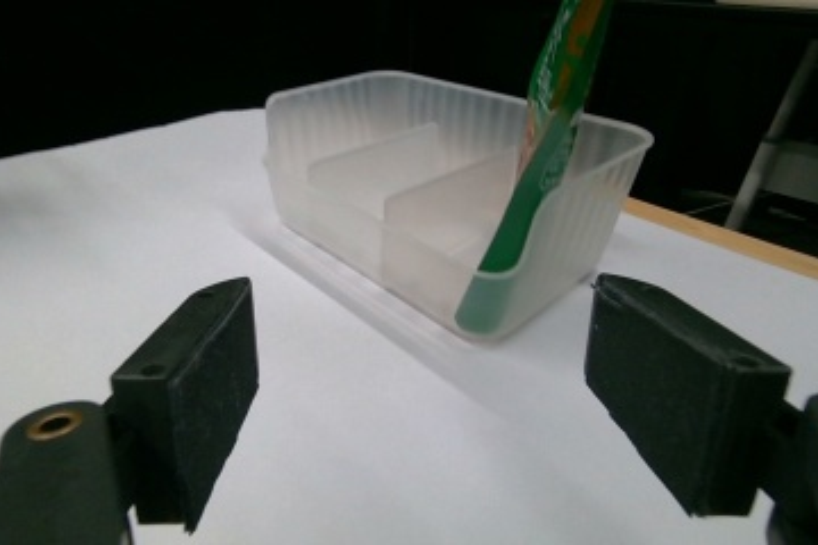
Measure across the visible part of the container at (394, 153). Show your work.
Actual span ~ 23.2 cm
Edge pixels: (266, 165), (605, 244)
Apparent span = sqrt((605 - 266)**2 + (244 - 165)**2) = 348 px
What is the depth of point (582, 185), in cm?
23.6
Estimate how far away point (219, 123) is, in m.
0.601
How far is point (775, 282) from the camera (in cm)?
31.7
